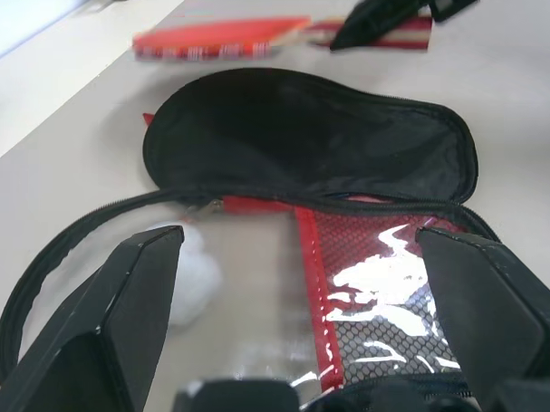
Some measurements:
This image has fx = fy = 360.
Seen from the camera, pixel x=390, y=164 lies at a depth of 265 mm.
The distance from the camera to pixel x=497, y=302 is 68 mm.
In the real scene, pixel x=497, y=302 and pixel x=190, y=151 are separated by 247 mm, point to point.
